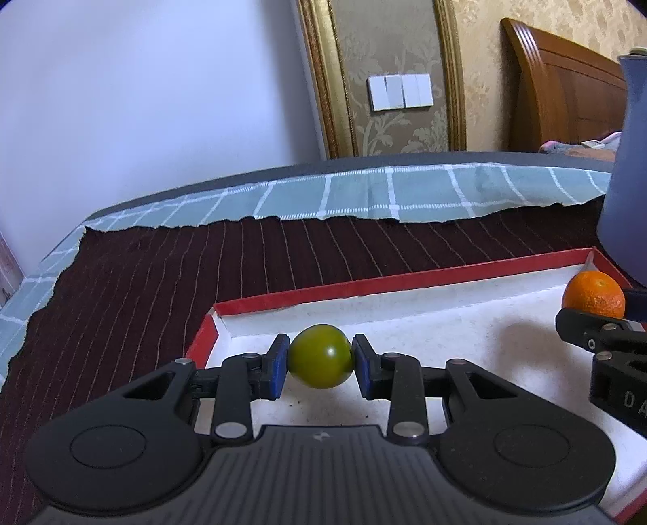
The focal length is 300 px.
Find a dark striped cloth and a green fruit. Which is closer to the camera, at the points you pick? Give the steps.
Dark striped cloth: pixel (133, 298), depth ≈ 29.0 cm
Green fruit: pixel (320, 354), depth ≈ 12.7 cm
Depths: 12.7 < 29.0
Answer: green fruit
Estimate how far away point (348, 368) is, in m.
0.130
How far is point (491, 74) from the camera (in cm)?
68.4
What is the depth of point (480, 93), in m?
0.720
